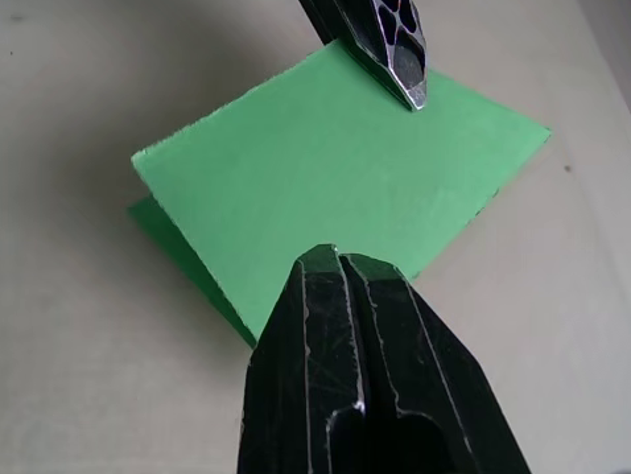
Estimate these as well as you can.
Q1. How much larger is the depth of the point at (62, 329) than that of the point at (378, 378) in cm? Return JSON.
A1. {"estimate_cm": 6}

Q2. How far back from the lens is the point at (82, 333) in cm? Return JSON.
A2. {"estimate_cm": 12}

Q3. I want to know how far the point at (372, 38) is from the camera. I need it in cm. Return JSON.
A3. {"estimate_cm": 15}

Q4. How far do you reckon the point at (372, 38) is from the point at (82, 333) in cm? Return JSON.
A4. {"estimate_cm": 11}

